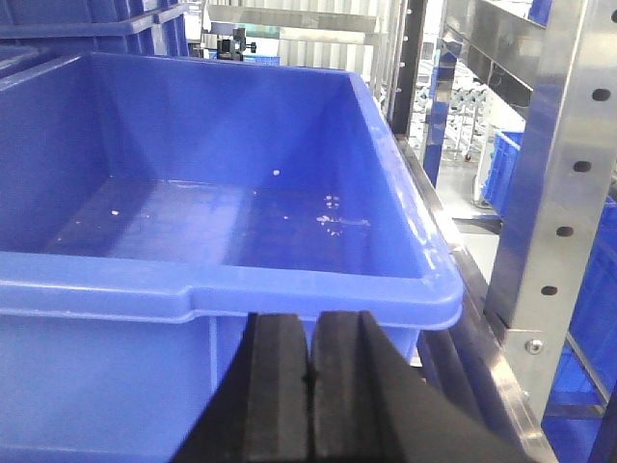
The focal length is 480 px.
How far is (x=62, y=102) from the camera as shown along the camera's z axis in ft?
1.70

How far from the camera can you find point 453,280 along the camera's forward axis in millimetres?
211

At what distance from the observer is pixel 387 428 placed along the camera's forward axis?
0.228 ft

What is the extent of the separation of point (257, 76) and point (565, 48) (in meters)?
0.36

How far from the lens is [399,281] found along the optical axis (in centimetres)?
20.5

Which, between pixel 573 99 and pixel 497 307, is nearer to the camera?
pixel 573 99

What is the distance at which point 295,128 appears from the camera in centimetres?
61.7

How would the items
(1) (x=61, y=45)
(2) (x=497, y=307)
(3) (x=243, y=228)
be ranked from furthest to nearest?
(1) (x=61, y=45) > (3) (x=243, y=228) > (2) (x=497, y=307)

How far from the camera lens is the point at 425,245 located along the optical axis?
237 millimetres

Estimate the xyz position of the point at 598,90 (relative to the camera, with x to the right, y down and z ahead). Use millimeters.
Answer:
(185, -79, 310)

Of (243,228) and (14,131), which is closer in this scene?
(14,131)

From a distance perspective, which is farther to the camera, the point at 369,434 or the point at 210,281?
the point at 210,281

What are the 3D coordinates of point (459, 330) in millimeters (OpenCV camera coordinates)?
(125, 97, 402)

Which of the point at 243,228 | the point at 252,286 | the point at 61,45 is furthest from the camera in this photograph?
the point at 61,45

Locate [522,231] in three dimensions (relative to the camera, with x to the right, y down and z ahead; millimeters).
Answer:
(160, 13, 363)

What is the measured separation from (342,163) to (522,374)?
292 mm

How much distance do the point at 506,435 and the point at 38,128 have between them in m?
0.48

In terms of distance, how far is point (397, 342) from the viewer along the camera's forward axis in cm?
22.0

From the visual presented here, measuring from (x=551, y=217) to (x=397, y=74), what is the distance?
0.62 metres

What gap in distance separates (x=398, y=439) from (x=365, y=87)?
0.50 m

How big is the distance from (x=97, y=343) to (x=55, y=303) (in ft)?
0.11

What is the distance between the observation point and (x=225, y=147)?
24.70 inches

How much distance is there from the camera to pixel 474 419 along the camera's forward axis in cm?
34.7
